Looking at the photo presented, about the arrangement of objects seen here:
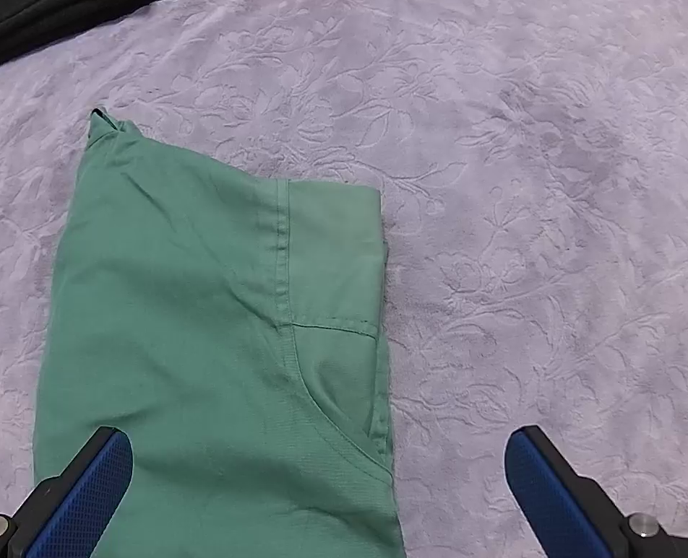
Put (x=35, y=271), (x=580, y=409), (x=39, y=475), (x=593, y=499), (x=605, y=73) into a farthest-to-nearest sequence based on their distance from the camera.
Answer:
1. (x=605, y=73)
2. (x=35, y=271)
3. (x=580, y=409)
4. (x=39, y=475)
5. (x=593, y=499)

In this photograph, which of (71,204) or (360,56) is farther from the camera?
(360,56)

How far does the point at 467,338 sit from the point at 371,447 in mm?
114

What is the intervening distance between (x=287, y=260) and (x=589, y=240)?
24.9 cm

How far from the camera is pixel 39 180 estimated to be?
1.210 feet

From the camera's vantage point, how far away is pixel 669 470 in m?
0.251

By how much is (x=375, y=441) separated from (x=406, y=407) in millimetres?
40

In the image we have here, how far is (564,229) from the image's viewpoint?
34.2 centimetres

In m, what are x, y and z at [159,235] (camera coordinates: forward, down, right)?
(0.297, -0.032, -0.130)

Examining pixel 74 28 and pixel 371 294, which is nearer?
pixel 371 294

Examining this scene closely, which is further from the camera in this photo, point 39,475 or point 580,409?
point 580,409

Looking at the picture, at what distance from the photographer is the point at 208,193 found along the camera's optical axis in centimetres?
31.7

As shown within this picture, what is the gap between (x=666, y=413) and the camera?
0.271 meters

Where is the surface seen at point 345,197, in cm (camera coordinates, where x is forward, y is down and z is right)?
(32.3, -6.0, 0.2)

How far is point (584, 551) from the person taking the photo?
0.065m

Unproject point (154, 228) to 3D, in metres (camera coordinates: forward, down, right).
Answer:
(0.300, -0.038, -0.136)

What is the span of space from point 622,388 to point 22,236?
543 millimetres

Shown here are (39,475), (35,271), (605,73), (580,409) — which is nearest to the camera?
(39,475)

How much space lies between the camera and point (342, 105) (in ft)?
1.273

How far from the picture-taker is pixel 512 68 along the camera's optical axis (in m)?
0.407

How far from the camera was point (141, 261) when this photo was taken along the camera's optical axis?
11.18 inches

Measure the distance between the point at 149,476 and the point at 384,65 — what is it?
407mm

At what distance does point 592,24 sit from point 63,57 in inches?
26.46
